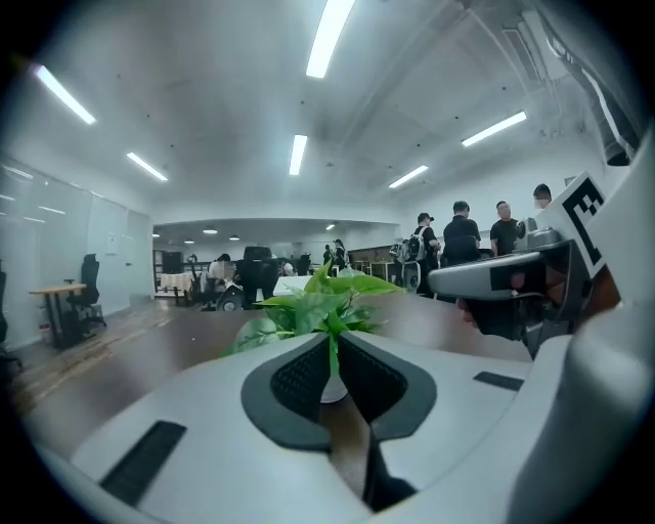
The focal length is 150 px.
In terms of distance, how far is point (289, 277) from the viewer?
1.81 meters

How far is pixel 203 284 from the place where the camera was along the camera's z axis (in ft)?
6.97

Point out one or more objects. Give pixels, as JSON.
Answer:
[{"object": "plant", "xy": [318, 304]}]

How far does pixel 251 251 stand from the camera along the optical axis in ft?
5.63

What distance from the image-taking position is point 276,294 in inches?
42.05
